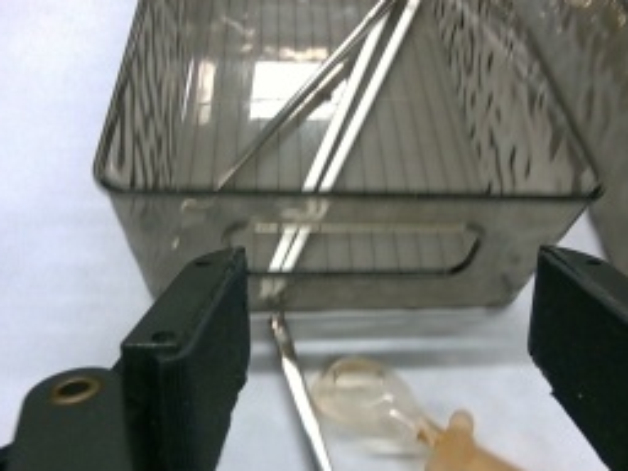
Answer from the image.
The range from the camera to the surface at (182, 67) is 27.9 centimeters.
From the look of it, the surface at (116, 3) is 34.0 centimeters from the camera.
The surface at (320, 339) appears at a camera distance of 20.9 centimeters.
The surface at (410, 214) is at a depth of 16.0 centimeters.
The surface at (168, 337) lies at roughly 7.2 centimeters from the camera.
Along the camera's viewing axis, the surface at (182, 293) is 8.4 centimeters out.
The depth at the surface at (589, 317) is 8.0 centimeters.
The straight-line distance between the surface at (320, 339) and the surface at (116, 3) is 25.8 centimeters.
